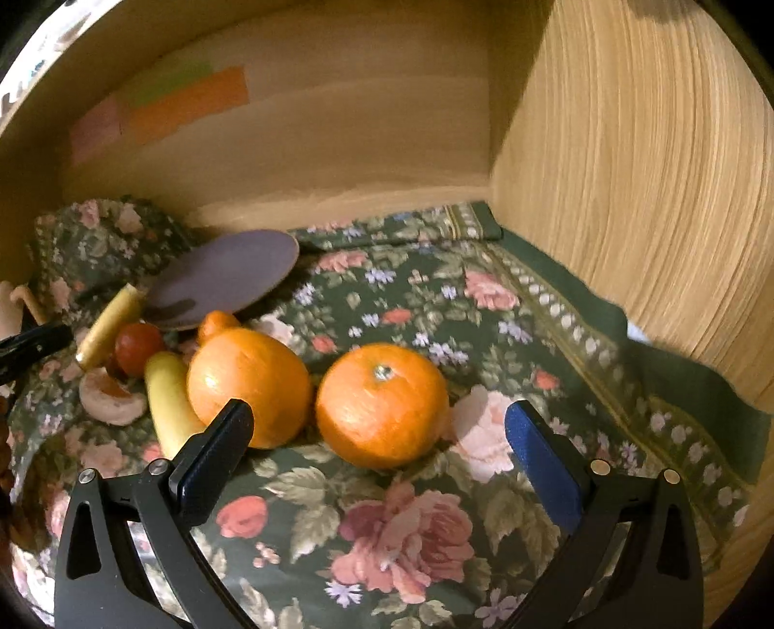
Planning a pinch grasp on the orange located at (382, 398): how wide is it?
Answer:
~6.0 centimetres.
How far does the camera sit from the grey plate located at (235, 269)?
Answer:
~31.1 centimetres.
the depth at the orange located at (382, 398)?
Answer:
~12.1 centimetres.
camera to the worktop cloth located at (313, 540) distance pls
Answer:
~10.1 centimetres.
